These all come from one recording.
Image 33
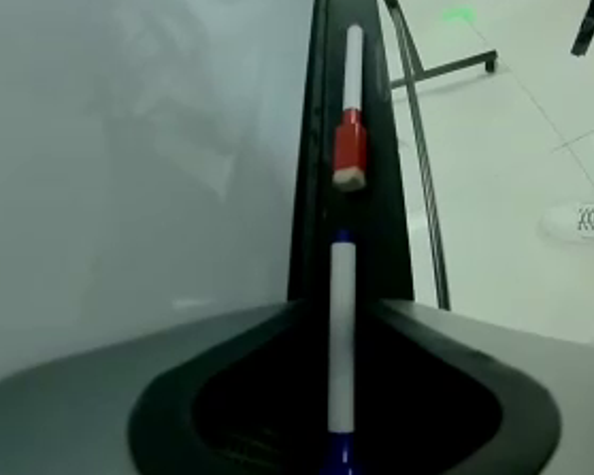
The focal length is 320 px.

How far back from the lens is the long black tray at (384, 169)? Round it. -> ~14 centimeters
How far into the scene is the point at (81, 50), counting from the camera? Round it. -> ~6 centimeters
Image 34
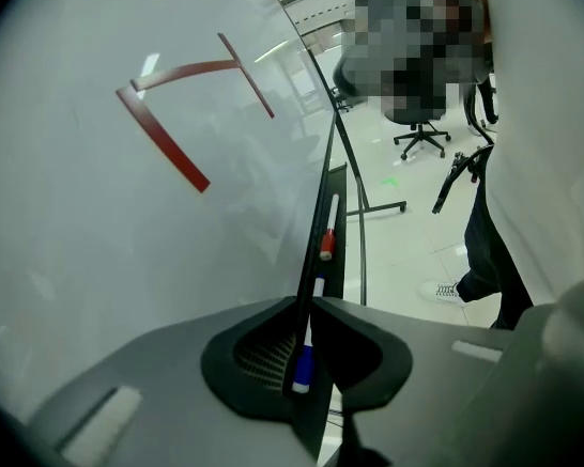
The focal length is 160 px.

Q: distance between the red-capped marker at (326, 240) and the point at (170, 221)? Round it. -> ~16 centimeters
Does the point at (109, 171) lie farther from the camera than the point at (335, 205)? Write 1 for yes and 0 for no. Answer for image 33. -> 0
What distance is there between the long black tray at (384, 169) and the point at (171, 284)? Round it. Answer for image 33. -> ~10 centimeters
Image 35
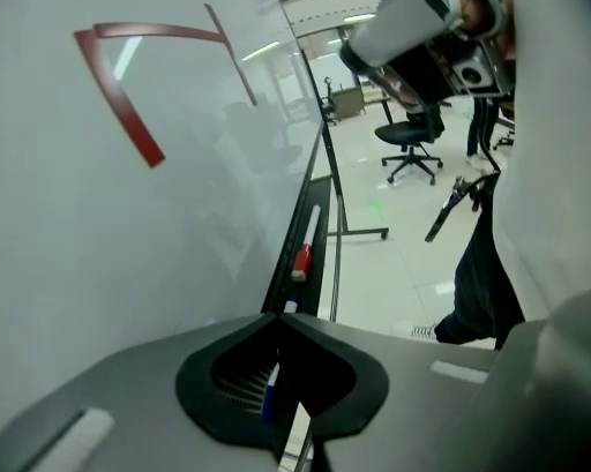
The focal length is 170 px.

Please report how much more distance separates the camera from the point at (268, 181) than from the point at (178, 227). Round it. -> ~10 centimeters
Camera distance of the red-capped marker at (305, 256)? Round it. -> ~18 centimeters
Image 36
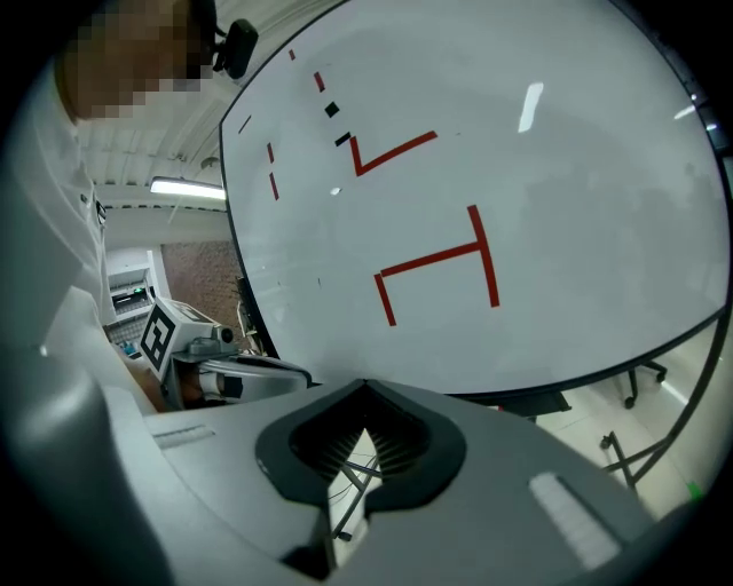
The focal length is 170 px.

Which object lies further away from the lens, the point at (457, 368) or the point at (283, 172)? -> the point at (283, 172)
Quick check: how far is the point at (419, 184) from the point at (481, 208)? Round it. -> ~8 centimeters
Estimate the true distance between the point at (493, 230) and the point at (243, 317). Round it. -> ~344 centimeters
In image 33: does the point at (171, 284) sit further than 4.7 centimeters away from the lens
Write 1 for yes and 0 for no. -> 1
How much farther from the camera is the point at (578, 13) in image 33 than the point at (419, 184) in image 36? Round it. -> 60 centimeters
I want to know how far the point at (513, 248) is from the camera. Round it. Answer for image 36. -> ~16 centimeters
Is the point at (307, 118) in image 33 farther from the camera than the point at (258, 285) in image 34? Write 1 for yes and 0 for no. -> 1
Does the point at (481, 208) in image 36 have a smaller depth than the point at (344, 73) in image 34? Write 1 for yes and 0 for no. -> 0
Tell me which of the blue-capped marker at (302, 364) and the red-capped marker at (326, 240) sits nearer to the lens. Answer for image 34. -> the blue-capped marker
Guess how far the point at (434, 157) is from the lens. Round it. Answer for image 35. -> ~156 centimeters
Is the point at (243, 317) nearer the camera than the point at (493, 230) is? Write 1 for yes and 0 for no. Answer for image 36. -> 0
